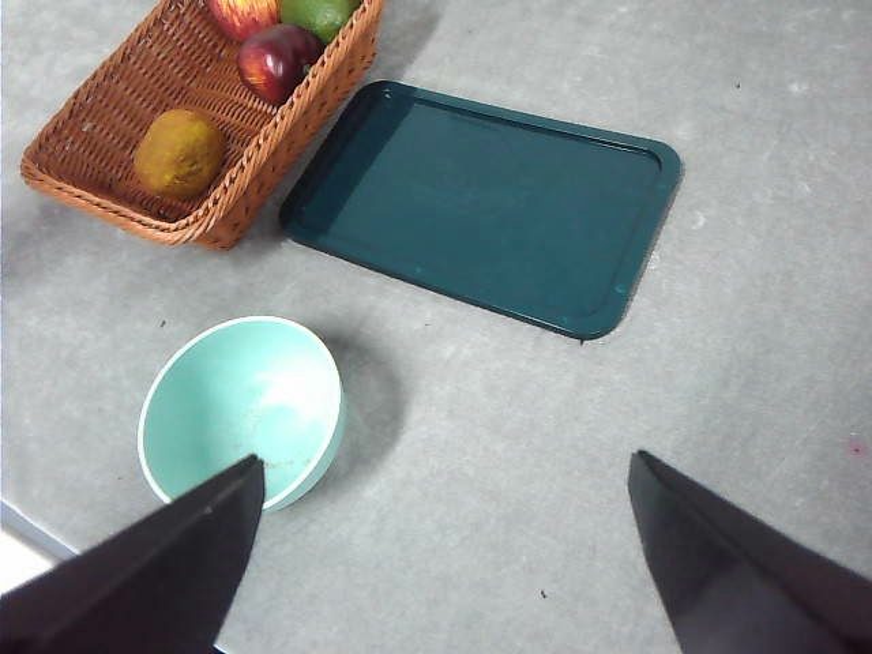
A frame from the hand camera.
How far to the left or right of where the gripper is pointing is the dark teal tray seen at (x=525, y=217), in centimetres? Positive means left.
-5.5
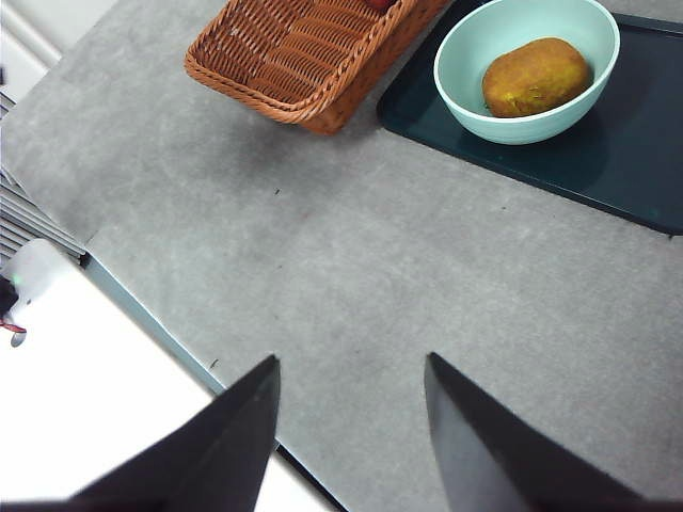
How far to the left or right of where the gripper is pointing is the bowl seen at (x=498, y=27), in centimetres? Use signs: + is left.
-11.3
